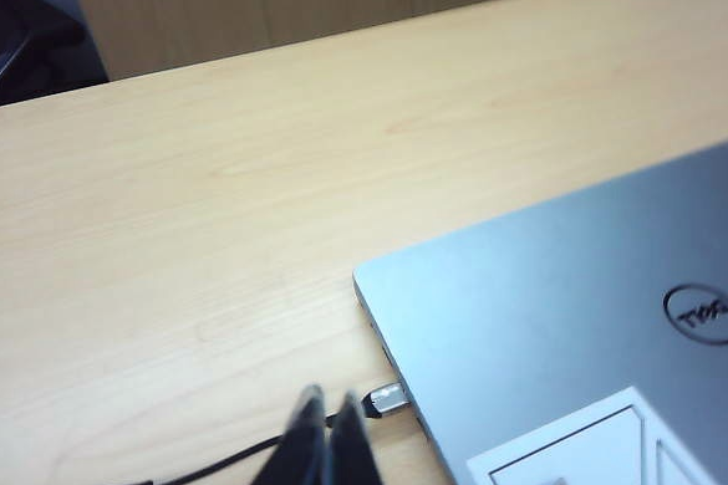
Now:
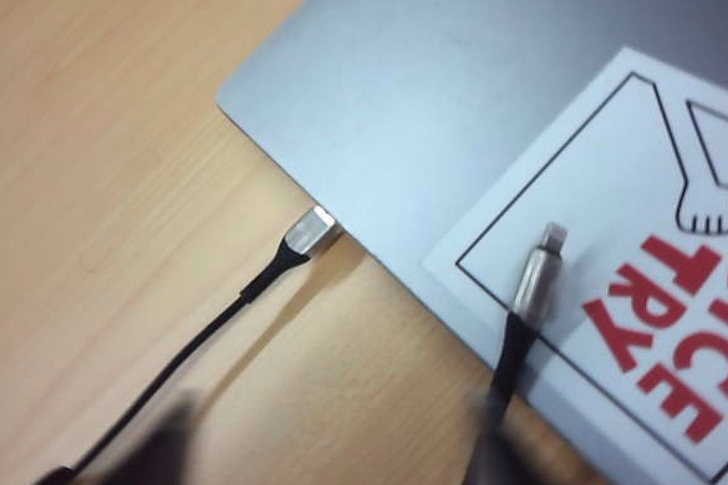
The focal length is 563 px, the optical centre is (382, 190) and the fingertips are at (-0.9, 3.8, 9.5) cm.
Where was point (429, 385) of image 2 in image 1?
out of view
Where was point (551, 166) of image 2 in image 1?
[568, 439]
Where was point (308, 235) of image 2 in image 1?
[387, 401]
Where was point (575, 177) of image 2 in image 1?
[581, 455]
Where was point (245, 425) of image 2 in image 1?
out of view
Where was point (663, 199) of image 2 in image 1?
out of view
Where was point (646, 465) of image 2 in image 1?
out of view
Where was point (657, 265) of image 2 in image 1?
out of view
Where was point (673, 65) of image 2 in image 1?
[657, 413]
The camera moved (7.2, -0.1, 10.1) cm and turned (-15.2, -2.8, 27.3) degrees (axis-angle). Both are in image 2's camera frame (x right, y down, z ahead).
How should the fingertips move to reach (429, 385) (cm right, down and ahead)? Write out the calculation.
Match in image 1: out of view, so can't triangulate
Depth by eye ≈ 16.9 cm
Right of the camera = (x - centre x) × depth / focal length = (429 - 382) × 16.9 / 563 = 1.4 cm
Down from the camera = (y - centre y) × depth / focal length = (385 - 190) × 16.9 / 563 = 5.9 cm
From the fingertips = (right, down, depth) - fingertips = (1.4, 5.9, 16.9) - (-0.9, 3.8, 9.5) = (2.3, 2.1, 7.4) cm
Between the fingers? no
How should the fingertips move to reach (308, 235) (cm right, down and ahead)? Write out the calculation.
Match in image 1: (387, 401)
Lens distortion: small
Without the rotation = (387, 401) rotated by (15.2, 2.8, -27.3) degrees = (470, 218)
Shift in x = 470 - 308 = 162 px
Pixels from centre = 470 - 382 = 88 px
Depth = (focal length × move right - pixels from centre × move ahead) / shift = (563 × 7.2 - 88 × 10.1) / 162 = (4053.6 - 888.8) / 162 = 3164.8 / 162 = 19.5 cm
Right of the camera = (x - centre x) × depth / focal length = (308 - 382) × 19.5 / 563 = -2.6 cm
Down from the camera = (y - centre y) × depth / focal length = (235 - 190) × 19.5 / 563 = 1.6 cm
From the fingertips = (right, down, depth) - fingertips = (-2.6, 1.6, 19.5) - (-0.9, 3.8, 9.5) = (-1.7, -2.2, 10.0) cm
Between the fingers? no
